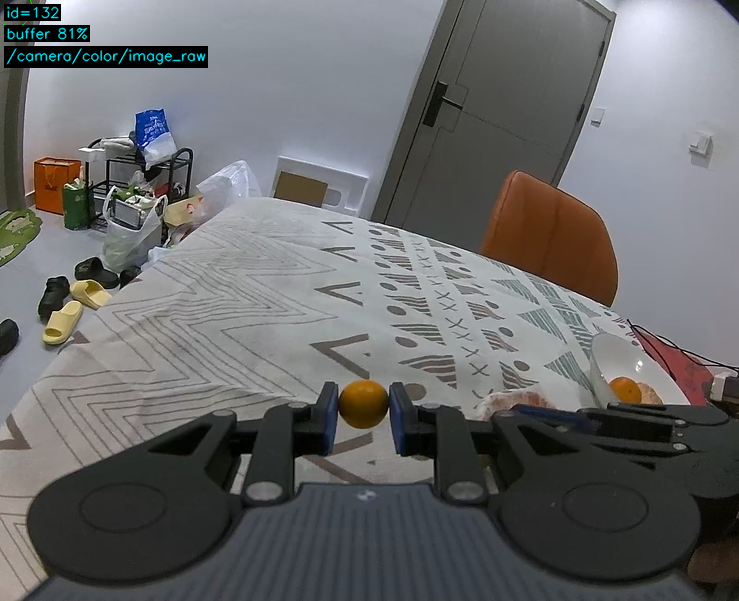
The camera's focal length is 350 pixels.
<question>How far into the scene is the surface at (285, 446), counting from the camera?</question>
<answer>77 millimetres</answer>
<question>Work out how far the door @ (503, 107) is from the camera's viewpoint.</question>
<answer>1368 millimetres</answer>
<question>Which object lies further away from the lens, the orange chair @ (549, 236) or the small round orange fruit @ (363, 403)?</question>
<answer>the orange chair</answer>
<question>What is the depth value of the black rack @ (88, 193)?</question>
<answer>1369 millimetres</answer>
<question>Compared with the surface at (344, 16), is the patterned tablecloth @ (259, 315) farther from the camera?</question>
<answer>no</answer>
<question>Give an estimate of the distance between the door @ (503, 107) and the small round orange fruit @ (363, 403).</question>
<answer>1735 millimetres</answer>
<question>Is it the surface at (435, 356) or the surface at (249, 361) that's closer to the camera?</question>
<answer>the surface at (249, 361)</answer>
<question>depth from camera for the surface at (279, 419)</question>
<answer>92 millimetres</answer>
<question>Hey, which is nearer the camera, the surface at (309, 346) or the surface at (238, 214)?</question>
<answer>the surface at (309, 346)</answer>
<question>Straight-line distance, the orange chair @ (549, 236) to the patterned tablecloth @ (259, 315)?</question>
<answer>772 millimetres</answer>
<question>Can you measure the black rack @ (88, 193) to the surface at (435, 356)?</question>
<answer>2060 millimetres</answer>
